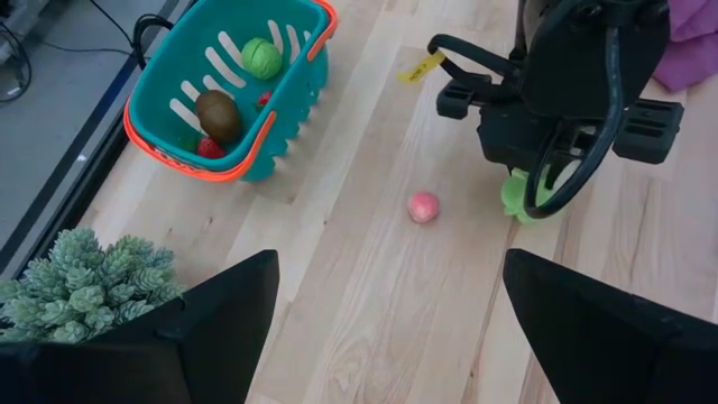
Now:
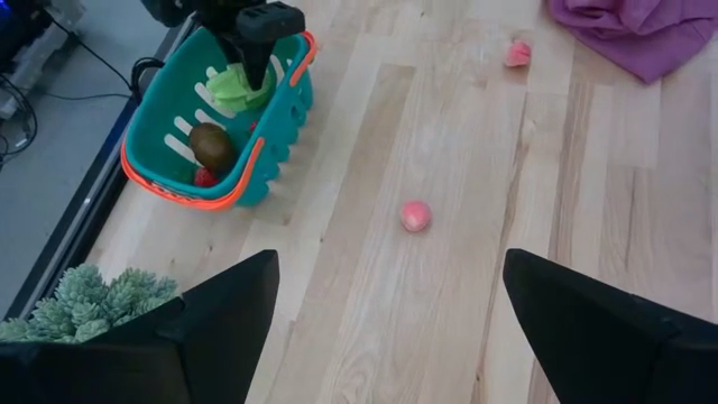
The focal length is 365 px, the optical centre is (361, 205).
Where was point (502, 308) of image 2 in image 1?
[502, 305]
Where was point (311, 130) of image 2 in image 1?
[322, 109]
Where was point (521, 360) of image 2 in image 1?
[516, 360]
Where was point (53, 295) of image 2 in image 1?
[46, 256]
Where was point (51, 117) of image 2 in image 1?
[46, 67]
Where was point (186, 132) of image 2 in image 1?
[193, 99]
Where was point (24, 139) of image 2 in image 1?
[16, 88]
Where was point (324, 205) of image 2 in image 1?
[331, 187]
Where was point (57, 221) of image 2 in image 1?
[48, 176]
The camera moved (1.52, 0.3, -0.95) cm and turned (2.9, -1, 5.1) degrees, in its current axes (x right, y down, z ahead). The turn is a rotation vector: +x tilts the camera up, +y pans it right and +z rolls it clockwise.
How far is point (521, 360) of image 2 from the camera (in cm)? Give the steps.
Match in image 1: (516, 360)
Lens distortion: small
Without the rotation = (516, 360) rotated by (-2.9, 1, -5.1) degrees = (542, 368)
Disparity in x = 542 − 521 = 21 px
Pixels from centre = 542 − 361 = 181 px
Depth = (focal length × move right − pixels from centre × move ahead) ÷ disparity = (365 × 1.52 − 181 × (-0.95)) ÷ 21 = (554.8 − (-171.95)) ÷ 21 = 726.75 ÷ 21 = 34.6 cm
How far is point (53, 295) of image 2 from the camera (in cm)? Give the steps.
Match in image 1: (46, 256)
Lens distortion: small
Without the rotation = (46, 256) rotated by (-2.9, 1, -5.1) degrees = (60, 302)
Disparity in x = 60 − 53 = 7 px, too small to triangulate
Depth by eye ≈ 43.1 cm
